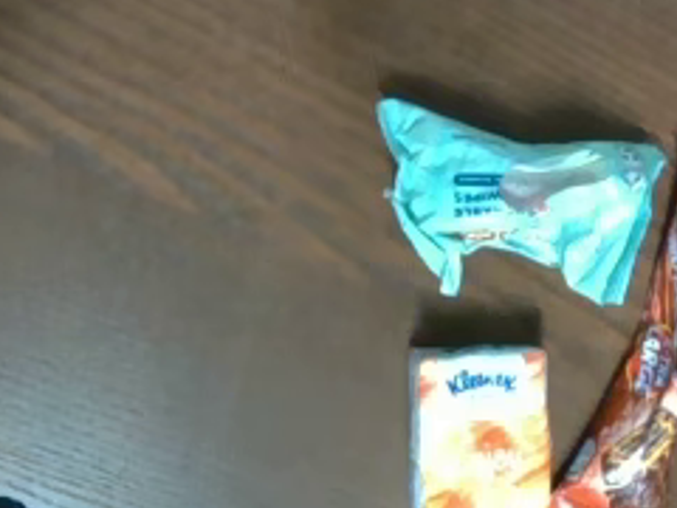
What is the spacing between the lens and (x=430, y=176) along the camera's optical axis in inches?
13.56

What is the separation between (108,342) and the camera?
36.8cm

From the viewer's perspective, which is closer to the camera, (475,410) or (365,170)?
(475,410)

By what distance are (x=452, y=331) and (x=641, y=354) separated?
0.08m

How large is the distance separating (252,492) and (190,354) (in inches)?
2.38

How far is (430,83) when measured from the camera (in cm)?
38.3

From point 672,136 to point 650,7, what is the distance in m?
0.06

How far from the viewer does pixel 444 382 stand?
13.81 inches

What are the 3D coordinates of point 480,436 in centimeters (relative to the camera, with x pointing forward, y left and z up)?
(35.3, -5.6, -7.0)

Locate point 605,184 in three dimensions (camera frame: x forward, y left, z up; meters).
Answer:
(0.344, -0.103, 0.027)

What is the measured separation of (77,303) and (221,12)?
126 millimetres

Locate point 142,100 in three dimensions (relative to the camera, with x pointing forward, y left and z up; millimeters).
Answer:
(369, 75, 60)

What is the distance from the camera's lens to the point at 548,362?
38.9cm

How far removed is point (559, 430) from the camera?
0.39 meters

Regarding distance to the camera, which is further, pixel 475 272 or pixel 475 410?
pixel 475 272

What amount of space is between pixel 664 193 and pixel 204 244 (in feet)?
0.66

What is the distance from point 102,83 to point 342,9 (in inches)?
3.89

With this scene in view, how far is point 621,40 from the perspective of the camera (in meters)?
0.39

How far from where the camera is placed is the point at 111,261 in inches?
14.48

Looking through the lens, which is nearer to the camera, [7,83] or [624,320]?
[7,83]

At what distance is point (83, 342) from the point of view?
1.203 feet
